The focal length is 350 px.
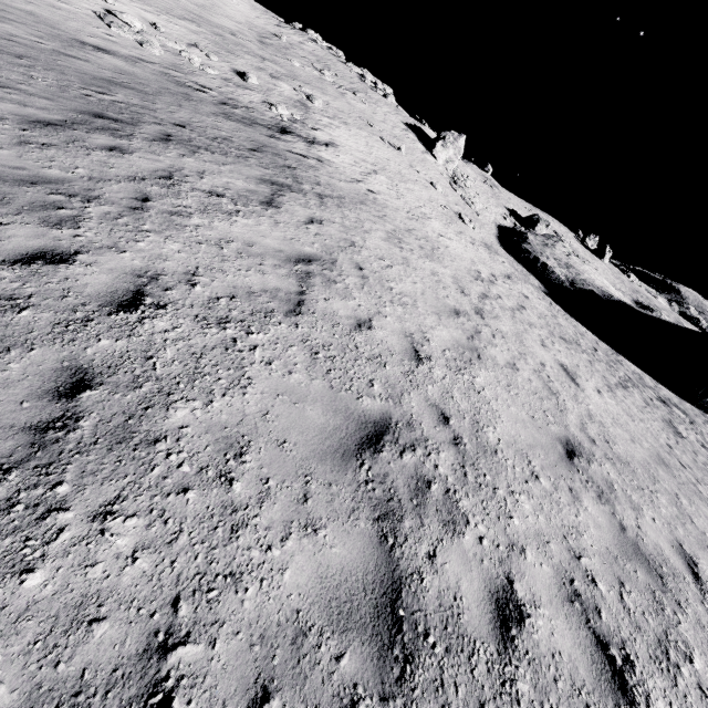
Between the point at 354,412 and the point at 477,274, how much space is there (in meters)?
12.4

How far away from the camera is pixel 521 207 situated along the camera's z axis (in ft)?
167

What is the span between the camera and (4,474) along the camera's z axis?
2.27 meters

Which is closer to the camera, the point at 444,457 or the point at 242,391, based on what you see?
the point at 242,391

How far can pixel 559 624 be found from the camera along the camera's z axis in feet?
10.3

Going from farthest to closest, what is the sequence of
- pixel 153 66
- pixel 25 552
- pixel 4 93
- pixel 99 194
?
pixel 153 66, pixel 4 93, pixel 99 194, pixel 25 552

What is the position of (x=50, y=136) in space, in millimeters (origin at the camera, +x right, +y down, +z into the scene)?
(-5254, -3761, 6125)

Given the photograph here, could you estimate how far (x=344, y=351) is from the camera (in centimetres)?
510

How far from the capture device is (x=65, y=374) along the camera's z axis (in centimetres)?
299

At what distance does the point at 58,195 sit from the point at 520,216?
48158mm

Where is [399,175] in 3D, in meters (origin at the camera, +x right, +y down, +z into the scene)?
(3.15, -12.26, 24.30)

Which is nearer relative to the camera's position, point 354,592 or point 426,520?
point 354,592

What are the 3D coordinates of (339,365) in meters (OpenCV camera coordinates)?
(-0.20, 0.16, 4.78)

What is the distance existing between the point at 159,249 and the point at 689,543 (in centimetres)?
910

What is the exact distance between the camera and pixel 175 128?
926cm

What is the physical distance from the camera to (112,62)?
12.1 m

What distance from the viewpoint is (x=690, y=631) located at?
12.9 ft

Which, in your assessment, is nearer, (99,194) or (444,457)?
(444,457)

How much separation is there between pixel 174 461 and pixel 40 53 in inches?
515

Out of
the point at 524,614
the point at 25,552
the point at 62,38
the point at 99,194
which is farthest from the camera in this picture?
the point at 62,38

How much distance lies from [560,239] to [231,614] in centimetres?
4843

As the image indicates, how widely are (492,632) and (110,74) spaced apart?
15.9 meters

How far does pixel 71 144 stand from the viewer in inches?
245
